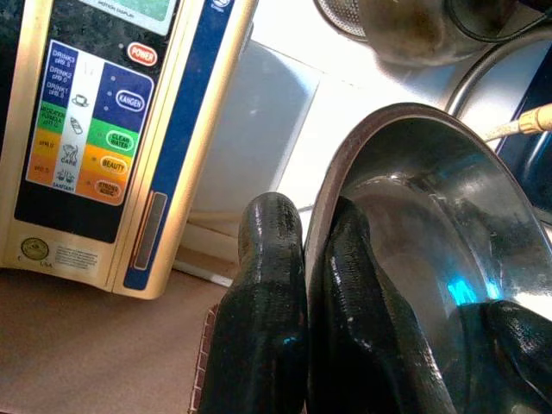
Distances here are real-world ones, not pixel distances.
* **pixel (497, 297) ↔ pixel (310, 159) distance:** 0.306 metres
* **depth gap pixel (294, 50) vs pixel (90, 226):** 0.153 metres
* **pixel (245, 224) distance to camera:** 0.096 metres
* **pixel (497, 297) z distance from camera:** 0.187 metres
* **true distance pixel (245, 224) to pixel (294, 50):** 0.380 metres
